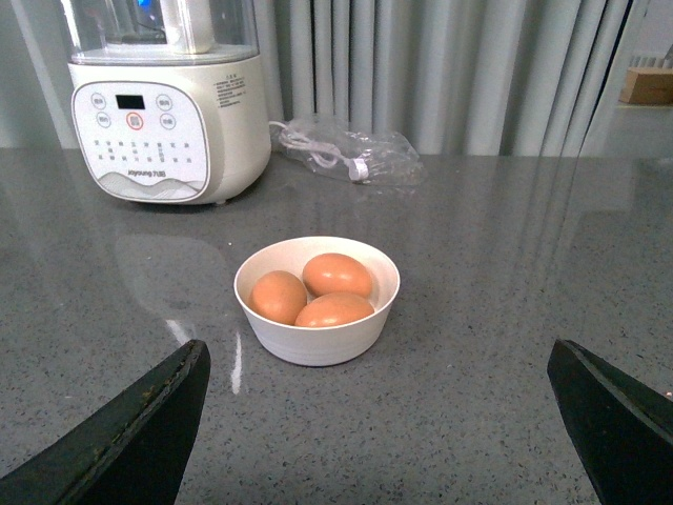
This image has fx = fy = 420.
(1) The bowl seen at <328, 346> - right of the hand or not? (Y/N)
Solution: N
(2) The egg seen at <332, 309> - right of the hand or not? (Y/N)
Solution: N
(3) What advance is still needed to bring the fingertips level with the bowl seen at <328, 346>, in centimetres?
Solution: Still 12.9 centimetres.
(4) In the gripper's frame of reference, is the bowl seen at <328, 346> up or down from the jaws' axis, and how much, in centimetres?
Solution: It's 11.4 centimetres down.
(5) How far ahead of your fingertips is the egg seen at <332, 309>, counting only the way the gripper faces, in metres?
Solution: Around 0.145 metres to go.
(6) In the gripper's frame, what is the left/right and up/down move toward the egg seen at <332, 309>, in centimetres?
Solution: Go 1.1 centimetres left and 9.8 centimetres down.
